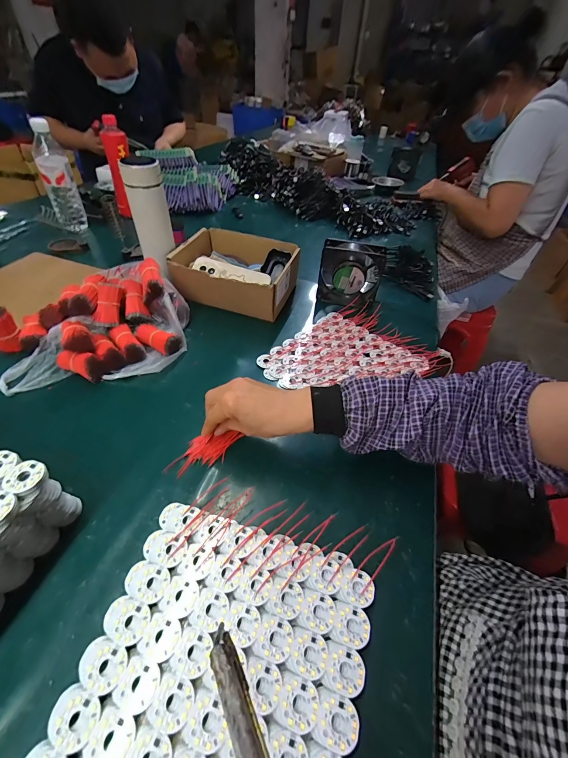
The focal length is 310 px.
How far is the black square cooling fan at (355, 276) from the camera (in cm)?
62.6
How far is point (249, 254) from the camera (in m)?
0.59
